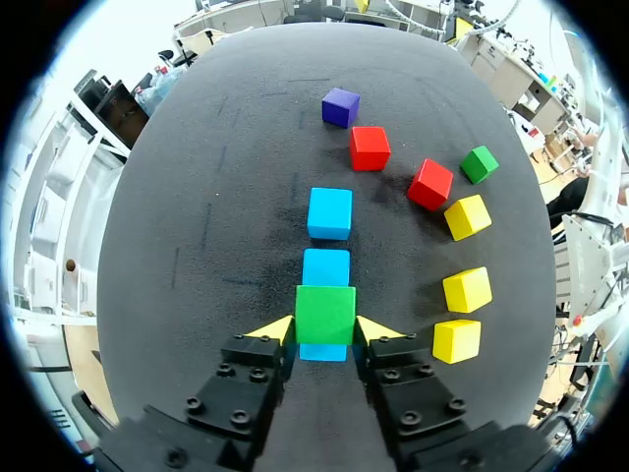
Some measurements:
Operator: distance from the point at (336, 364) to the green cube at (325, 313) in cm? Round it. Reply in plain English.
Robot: It comes to 8 centimeters.
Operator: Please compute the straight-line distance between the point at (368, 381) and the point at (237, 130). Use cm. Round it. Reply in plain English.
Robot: Roughly 26 centimeters.
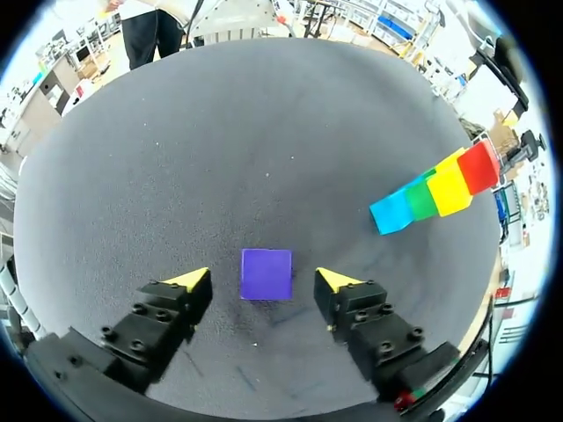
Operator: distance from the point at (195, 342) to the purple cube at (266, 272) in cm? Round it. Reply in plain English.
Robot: It comes to 8 centimeters.
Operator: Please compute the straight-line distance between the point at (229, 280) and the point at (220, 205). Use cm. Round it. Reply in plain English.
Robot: Roughly 6 centimeters.
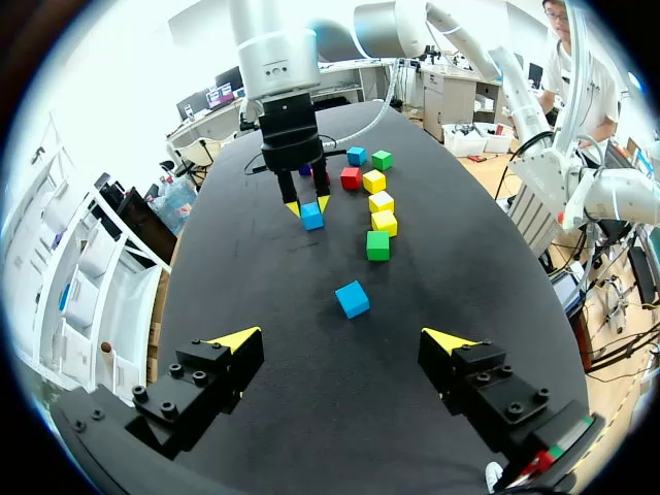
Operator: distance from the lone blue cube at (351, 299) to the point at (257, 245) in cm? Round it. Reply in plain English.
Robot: It comes to 21 centimeters.
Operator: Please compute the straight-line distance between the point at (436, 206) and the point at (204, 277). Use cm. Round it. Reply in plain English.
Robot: Roughly 44 centimeters.
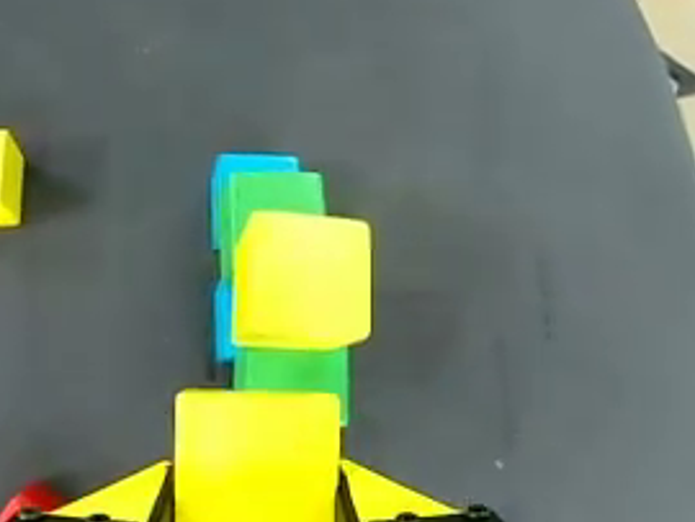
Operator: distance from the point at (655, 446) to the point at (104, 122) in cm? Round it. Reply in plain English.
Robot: It comes to 32 centimeters.
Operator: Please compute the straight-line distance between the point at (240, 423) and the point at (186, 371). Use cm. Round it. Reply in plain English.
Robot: Roughly 9 centimeters.
